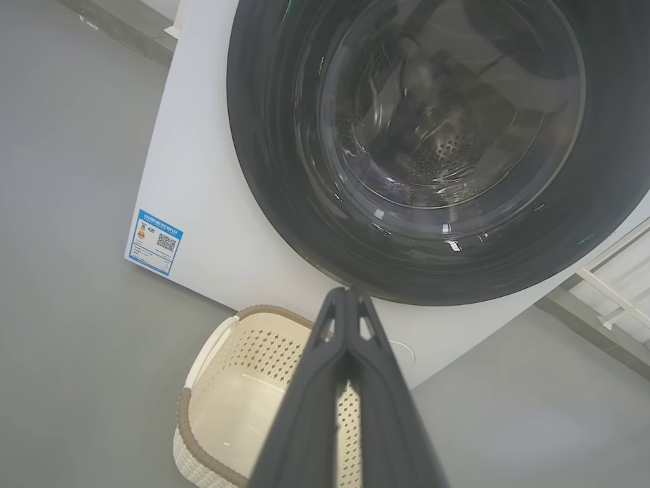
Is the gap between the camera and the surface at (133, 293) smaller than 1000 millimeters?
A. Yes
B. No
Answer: A.
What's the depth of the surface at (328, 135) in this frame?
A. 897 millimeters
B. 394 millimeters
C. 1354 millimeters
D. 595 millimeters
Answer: B.
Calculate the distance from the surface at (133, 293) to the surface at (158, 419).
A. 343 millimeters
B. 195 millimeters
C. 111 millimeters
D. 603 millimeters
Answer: B.
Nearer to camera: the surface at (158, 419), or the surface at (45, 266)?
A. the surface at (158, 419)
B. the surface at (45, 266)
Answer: A.
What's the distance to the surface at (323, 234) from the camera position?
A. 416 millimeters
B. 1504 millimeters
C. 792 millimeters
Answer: A.
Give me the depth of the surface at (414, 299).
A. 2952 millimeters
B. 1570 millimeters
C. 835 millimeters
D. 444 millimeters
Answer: D.
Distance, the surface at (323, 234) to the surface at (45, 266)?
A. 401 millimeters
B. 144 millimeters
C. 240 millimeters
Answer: A.
